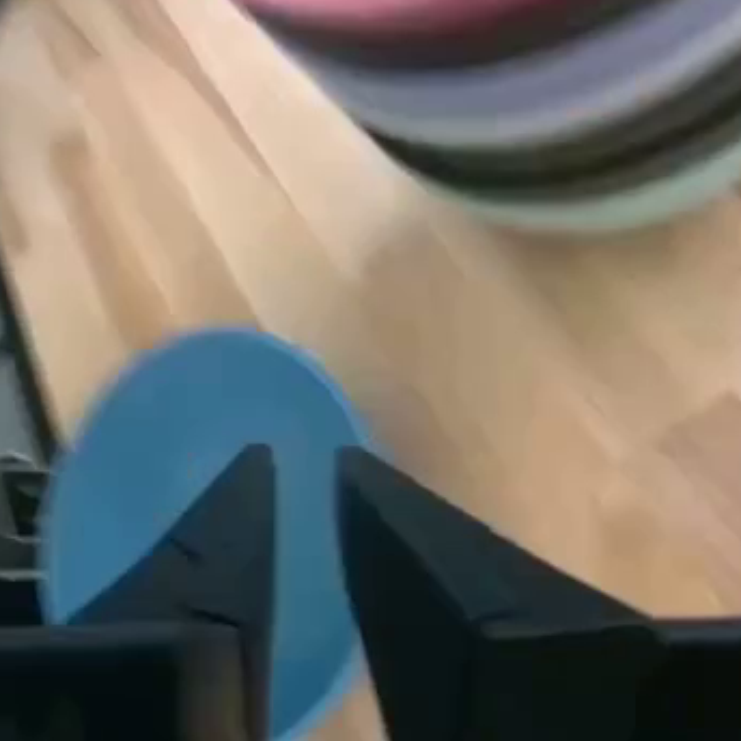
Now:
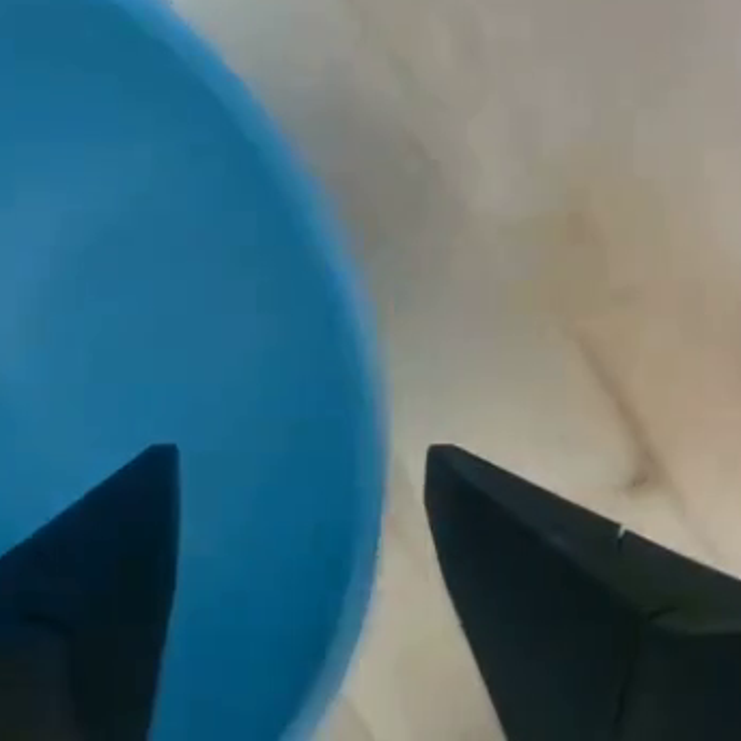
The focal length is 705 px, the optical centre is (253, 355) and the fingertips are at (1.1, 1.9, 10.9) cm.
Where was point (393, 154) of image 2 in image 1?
[422, 434]
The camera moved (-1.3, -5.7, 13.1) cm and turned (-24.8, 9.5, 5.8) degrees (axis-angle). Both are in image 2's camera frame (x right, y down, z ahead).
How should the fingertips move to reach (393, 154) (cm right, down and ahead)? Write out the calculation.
Same point in image 1: (422, 434)
Lens distortion: small
With the camera's turn undone = (422, 434) rotated by (24.8, -9.5, -5.8) degrees = (297, 110)
Parallax in x = 297 - 393 = -96 px
Pixels from centre = 297 - 253 = 44 px
Depth = (focal length * move right - pixels from centre * move ahead) / parallax = (705 * (-1.3) - 44 * 13.1) / (-96) = (-916.5 - 576.4) / (-96) = -1492.9 / (-96) = 15.6 cm
Right of the camera = (x - centre x) * depth / focal length = (393 - 253) * 15.6 / 705 = 3.1 cm
Down from the camera = (y - centre y) * depth / focal length = (154 - 355) * 15.6 / 705 = -4.4 cm
From the fingertips = (right, down, depth) - fingertips = (3.1, -4.4, 15.6) - (1.1, 1.9, 10.9) = (2.0, -6.3, 4.7) cm
Between the fingers? no
